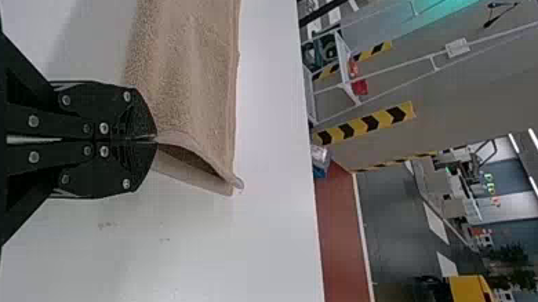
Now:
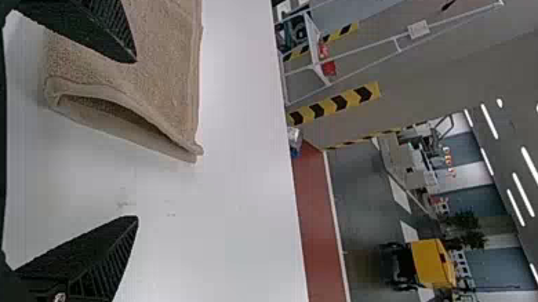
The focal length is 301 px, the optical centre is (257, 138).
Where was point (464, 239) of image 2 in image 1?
[511, 277]
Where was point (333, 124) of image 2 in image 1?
[363, 146]
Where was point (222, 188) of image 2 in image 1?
[229, 211]
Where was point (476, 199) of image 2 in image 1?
[525, 233]
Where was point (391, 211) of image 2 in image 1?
[426, 241]
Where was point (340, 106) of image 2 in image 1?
[370, 127]
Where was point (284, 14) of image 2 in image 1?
[314, 33]
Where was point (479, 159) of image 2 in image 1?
[527, 188]
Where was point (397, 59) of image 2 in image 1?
[435, 79]
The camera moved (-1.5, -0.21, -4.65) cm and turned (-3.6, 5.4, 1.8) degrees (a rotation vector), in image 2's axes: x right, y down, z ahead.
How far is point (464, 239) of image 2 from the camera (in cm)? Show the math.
Match in image 1: (511, 277)
Lens distortion: small
Corrected for the turn = (511, 277) rotated by (3.6, -5.4, -1.8) degrees = (464, 239)
Disparity in x = 464 − 464 = 0 px, too small to triangulate
Estimated depth ≈ 1221.3 cm
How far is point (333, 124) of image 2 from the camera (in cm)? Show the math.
Match in image 1: (363, 146)
Lens distortion: small
Corrected for the turn = (363, 146) rotated by (3.6, -5.4, -1.8) degrees = (332, 124)
Disparity in x = 332 − 333 = -1 px, too small to triangulate
Estimated depth ≈ 263.2 cm
